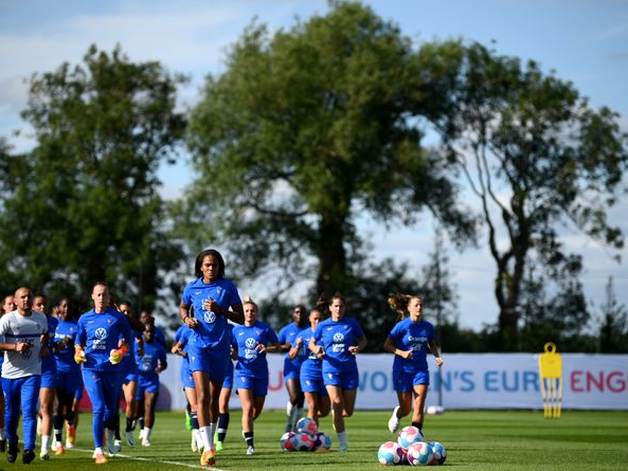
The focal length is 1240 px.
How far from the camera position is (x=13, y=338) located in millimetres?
16005

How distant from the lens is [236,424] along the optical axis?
29.3 m

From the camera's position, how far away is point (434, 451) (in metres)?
15.0

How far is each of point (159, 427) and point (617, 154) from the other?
102ft

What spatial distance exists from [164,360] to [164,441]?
149 cm

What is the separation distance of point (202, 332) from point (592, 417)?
21397 millimetres

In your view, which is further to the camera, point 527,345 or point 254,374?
point 527,345

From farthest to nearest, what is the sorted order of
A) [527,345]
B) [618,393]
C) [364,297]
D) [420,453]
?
[364,297] > [527,345] > [618,393] > [420,453]

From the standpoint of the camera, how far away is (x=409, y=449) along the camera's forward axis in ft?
49.3

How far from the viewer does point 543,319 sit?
54.0m

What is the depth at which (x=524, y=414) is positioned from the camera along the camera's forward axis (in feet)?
120

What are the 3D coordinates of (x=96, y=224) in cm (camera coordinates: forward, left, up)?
(5794, 1013, 49)

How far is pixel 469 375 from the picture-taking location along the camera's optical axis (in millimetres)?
38298

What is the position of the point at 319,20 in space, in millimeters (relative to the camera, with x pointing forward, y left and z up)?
(52185, -222, 9031)

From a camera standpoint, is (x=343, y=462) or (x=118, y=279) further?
(x=118, y=279)

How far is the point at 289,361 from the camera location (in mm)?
23015

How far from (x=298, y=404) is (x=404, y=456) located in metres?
7.74

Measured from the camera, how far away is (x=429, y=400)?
38138 millimetres

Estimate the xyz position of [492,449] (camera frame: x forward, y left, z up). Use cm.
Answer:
(1890, -272, -325)

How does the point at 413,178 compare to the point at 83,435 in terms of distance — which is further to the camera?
the point at 413,178

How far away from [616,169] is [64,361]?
38169 mm

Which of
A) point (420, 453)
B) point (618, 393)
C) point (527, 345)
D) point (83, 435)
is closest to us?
point (420, 453)

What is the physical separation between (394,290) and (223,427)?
126 feet
